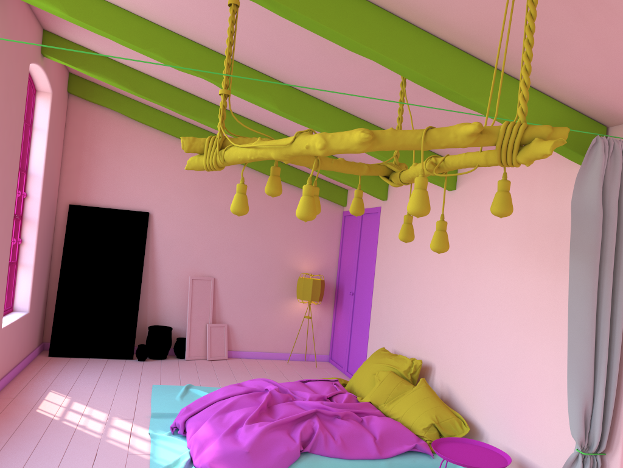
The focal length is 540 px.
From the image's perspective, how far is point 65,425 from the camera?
5124mm

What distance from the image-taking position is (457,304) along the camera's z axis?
541 centimetres

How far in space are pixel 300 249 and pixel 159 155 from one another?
272 centimetres

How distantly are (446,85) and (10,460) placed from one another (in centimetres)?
431

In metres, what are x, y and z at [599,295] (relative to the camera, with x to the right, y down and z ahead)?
(1.84, 0.35, 3.45)

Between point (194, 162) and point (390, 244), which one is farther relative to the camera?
point (390, 244)

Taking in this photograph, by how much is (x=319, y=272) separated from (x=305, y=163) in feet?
19.7

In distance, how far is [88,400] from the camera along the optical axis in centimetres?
592

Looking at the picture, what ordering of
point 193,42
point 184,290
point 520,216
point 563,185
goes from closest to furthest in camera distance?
point 563,185 → point 520,216 → point 193,42 → point 184,290

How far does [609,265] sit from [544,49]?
4.61ft

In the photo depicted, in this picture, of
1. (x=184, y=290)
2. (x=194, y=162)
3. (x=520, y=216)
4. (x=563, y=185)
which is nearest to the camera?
(x=194, y=162)

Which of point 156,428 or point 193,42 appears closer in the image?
point 193,42

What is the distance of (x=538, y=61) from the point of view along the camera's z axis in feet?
10.7

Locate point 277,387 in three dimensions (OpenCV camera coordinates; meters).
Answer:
(-0.33, 1.46, 5.34)

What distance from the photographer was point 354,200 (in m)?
3.56

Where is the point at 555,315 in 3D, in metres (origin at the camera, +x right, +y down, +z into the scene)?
(1.84, 0.57, 4.07)

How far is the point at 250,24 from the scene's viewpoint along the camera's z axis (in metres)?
4.19

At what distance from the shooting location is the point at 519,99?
2.35m

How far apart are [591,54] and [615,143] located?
27.6 inches

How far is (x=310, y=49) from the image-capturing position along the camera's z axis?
4.24 meters

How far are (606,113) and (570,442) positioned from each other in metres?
2.28

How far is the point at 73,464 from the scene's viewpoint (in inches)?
169
